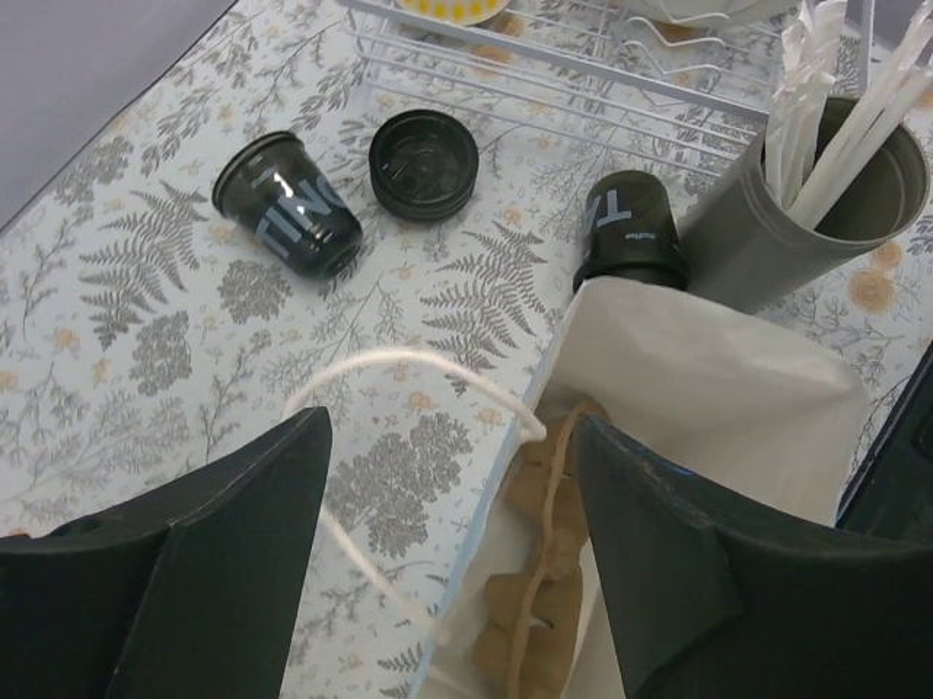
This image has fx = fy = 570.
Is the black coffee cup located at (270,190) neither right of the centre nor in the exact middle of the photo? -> Yes
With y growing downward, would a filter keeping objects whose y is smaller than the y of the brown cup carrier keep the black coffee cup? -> Yes
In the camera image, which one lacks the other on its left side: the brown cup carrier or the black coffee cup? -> The black coffee cup
